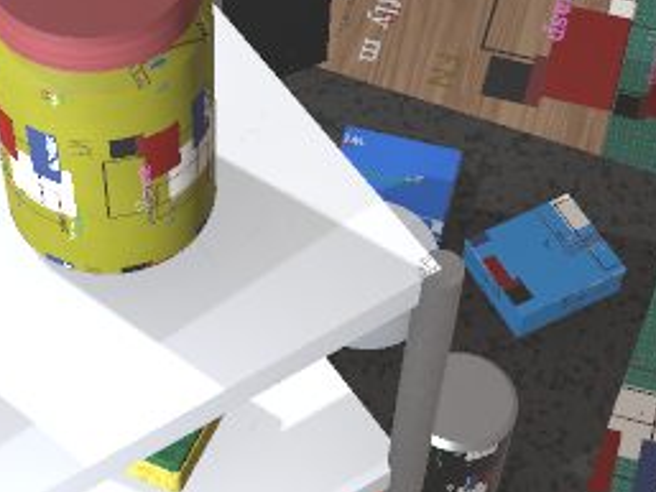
**The box at (542, 266) vs the spot at pixel (282, 172): is the first one nearer the camera? (yes/no)**
No

**Find the distance between the can at (468, 439) and the camera. (Unit: centimeters)**
It's about 111.6 centimeters away.

**what is distance of the jar at (100, 75) to the camera
(Unit: centimeters)**
51.8 centimeters, roughly.

**I need to know if the spot at pixel (386, 258) is closer than 100 centimeters to the camera. (yes/no)**
Yes

**From where the camera is, is the spot at pixel (447, 411) the more distant one compared to the spot at pixel (442, 184)? (yes/no)**
No

**Which one is less deep in the scene, the spot at pixel (539, 131) or the spot at pixel (238, 268)?**
The spot at pixel (238, 268), it seems.

**In this photo, does the spot at pixel (315, 87) lie less than 300 centimeters from the point the shot was taken from? (yes/no)**
Yes

**how far is the box at (542, 266) from the spot at pixel (386, 258) in real life
(Unit: centimeters)**
The distance is about 69.1 centimeters.

